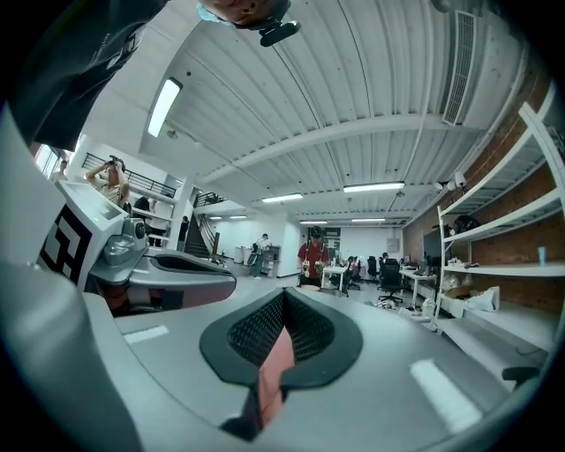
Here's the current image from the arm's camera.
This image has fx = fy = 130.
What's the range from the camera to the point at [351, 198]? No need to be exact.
369 cm.
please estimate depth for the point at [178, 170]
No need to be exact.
283 cm.
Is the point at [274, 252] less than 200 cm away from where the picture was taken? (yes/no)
No.
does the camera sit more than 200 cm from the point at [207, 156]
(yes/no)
Yes.
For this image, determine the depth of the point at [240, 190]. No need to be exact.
The camera is 407 cm from the point at [240, 190].
